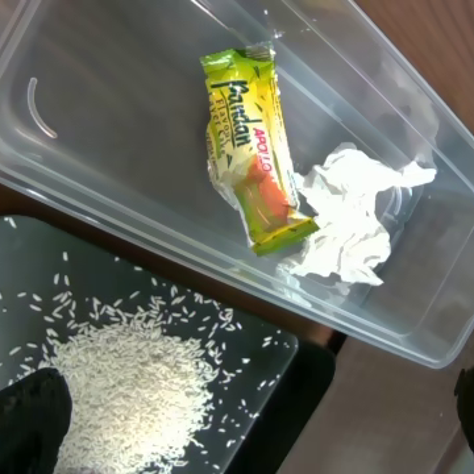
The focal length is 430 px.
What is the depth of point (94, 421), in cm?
29.1
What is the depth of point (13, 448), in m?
0.08
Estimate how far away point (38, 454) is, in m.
0.08
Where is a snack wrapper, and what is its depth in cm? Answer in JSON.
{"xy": [249, 165], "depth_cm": 26.9}
